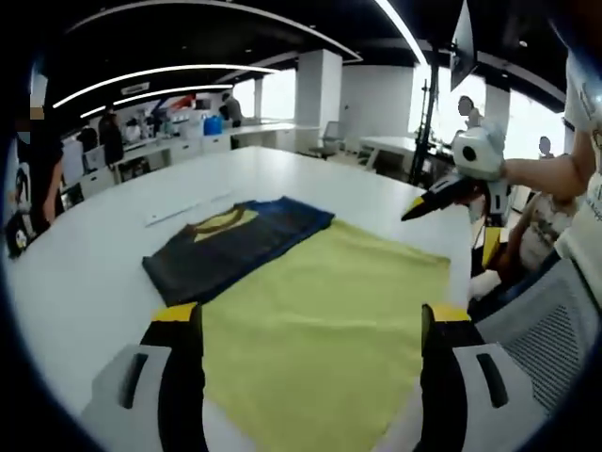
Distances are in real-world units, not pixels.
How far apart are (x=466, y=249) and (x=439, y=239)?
0.227 feet

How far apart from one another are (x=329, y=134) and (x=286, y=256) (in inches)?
132.83

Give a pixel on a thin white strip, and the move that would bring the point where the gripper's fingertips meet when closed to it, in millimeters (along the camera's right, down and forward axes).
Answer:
(188,209), offset (-293, -85, 297)

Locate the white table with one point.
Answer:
(85, 282)

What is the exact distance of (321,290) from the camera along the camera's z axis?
0.253 m

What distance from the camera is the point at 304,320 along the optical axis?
21.3cm

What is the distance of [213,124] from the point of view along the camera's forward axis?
82.30 inches

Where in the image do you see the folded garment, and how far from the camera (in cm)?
[230, 247], 30.7 cm

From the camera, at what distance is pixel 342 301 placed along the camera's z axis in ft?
0.779

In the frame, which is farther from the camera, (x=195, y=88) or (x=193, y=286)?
(x=195, y=88)

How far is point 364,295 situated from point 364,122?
4771mm

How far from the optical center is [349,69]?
375.8cm

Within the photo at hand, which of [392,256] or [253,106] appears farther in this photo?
[253,106]

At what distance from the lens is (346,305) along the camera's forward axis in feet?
0.763

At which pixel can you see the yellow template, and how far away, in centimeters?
(324, 325), 20.8 centimeters

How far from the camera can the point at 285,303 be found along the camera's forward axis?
0.758 ft

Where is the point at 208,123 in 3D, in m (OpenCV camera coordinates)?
(-1.276, -1.252, 2.050)

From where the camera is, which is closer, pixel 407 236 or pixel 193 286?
pixel 193 286

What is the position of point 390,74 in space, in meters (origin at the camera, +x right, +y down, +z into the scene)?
(1.830, -3.354, 3.306)

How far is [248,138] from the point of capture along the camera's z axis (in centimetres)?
280.5

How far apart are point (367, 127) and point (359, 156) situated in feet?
7.256
